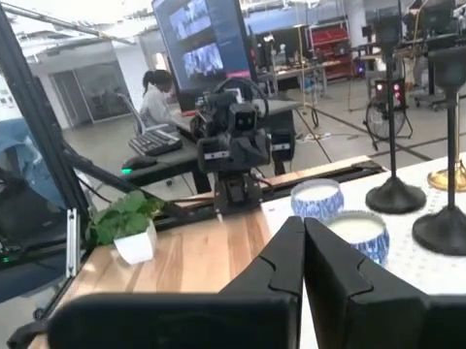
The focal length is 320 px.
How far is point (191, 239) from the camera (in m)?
0.694
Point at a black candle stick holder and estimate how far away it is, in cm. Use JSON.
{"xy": [454, 234], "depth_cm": 27.8}
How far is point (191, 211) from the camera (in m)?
0.791
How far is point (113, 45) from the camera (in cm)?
422.6
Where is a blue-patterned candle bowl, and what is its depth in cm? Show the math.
Pixel: (316, 198)
Opposite edges: (291, 200), (343, 200)
Size in pixels = 343 - 291 = 52 px
Real size ≈ 5.7 cm
Distance = focal length × real size / size in pixels = 320 × 5.7 / 52 = 35.1 cm
